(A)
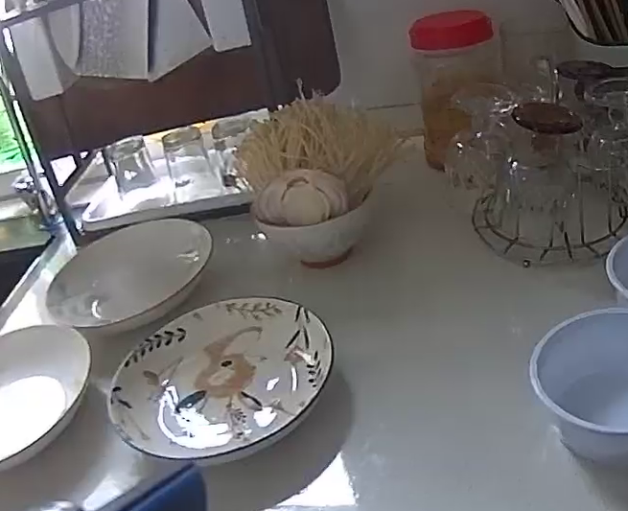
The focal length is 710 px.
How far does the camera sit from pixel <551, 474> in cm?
42.0 centimeters
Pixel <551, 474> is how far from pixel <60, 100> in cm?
70.7 centimeters
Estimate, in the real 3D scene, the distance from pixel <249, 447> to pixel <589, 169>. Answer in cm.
36.3 centimeters
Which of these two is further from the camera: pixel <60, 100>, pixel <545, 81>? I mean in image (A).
pixel <60, 100>
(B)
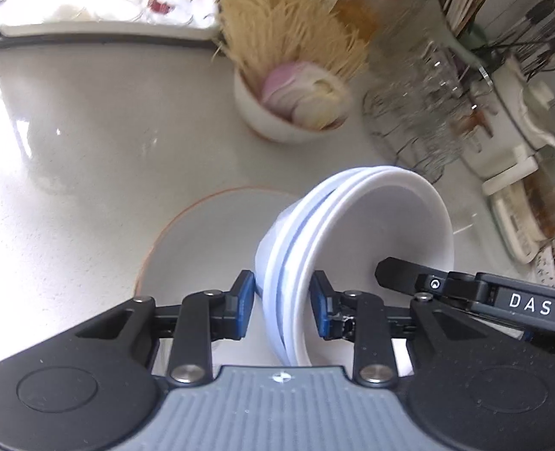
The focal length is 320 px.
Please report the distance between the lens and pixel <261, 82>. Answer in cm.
25.5 centimeters
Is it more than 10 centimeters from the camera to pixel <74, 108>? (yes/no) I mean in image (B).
yes
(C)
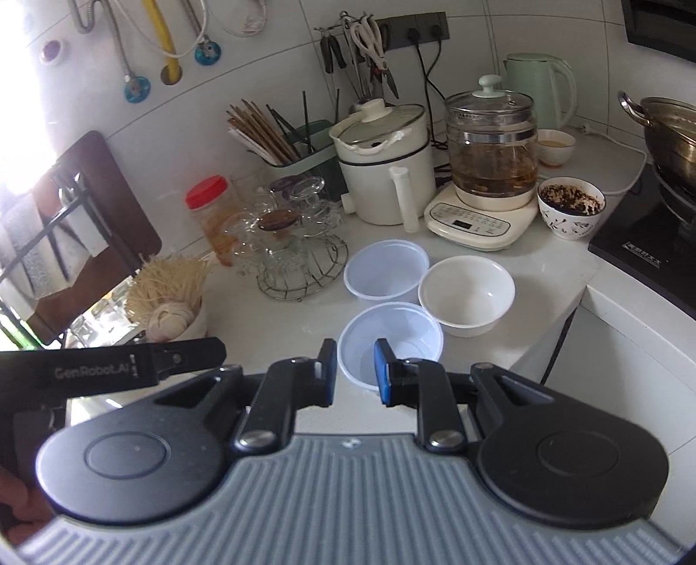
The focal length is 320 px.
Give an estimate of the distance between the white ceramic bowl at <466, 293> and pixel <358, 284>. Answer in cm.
15.2 centimeters
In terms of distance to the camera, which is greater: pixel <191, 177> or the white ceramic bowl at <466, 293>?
pixel <191, 177>
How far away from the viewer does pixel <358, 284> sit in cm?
45.2 centimeters
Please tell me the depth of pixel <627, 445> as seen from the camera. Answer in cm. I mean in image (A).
38.5 centimeters
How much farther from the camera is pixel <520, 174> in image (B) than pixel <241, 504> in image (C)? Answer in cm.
38.0 centimeters
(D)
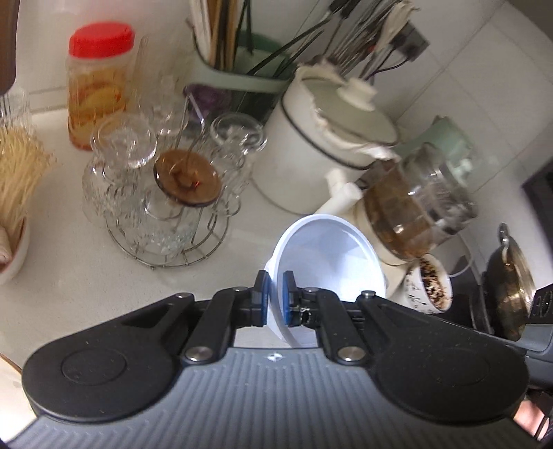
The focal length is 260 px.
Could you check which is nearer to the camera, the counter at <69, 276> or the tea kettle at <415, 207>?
the counter
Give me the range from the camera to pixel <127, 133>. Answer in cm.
18.8 centimeters
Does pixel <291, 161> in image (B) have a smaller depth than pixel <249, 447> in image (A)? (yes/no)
yes
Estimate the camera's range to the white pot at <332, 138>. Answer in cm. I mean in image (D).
29.6 centimeters
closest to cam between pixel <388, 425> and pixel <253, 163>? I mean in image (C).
pixel <388, 425>
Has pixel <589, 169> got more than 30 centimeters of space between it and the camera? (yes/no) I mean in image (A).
yes
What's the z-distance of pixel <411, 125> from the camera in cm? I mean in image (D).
86.7 centimeters
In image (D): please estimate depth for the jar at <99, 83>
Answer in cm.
24.0 centimeters
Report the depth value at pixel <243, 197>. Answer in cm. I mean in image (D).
39.0 centimeters
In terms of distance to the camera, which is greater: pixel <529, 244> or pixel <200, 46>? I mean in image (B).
pixel <529, 244>
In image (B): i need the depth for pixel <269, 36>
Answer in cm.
24.0 centimeters
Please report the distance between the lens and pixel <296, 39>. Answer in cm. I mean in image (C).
56.1 centimeters
